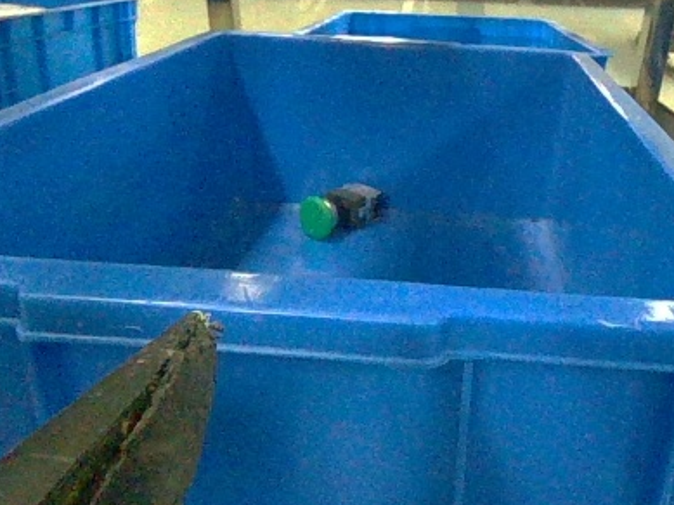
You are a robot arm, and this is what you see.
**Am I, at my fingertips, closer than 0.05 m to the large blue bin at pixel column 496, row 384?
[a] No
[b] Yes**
a

